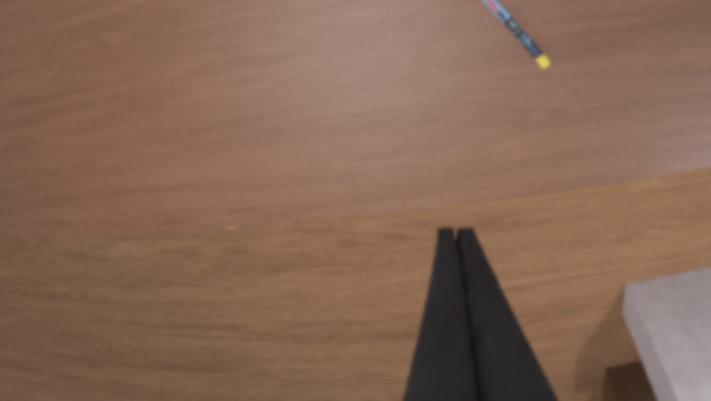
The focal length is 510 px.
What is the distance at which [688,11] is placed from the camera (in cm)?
32.7

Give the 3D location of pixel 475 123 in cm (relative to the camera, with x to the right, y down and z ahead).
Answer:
(9.7, -6.1, 40.3)

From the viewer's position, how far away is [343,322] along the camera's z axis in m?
1.66

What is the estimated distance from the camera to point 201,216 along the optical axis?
489mm

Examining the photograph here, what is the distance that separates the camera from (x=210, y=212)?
1.590 ft

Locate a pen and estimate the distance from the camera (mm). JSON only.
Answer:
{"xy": [509, 20], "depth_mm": 349}

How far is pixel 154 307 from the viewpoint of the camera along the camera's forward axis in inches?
69.75

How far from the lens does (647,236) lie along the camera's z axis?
135.9 centimetres

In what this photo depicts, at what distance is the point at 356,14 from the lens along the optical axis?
371 mm

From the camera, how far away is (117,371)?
2045 mm

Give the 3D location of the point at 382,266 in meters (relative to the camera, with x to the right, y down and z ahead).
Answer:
(0.078, 0.196, 1.521)
